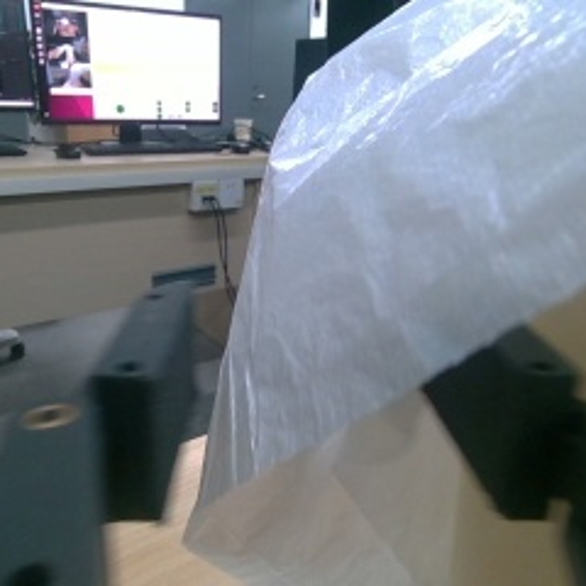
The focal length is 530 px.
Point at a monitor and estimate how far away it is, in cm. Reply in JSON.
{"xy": [125, 59], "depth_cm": 162.7}
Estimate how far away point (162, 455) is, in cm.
7.9
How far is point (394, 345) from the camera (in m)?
0.08
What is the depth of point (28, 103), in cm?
154.7
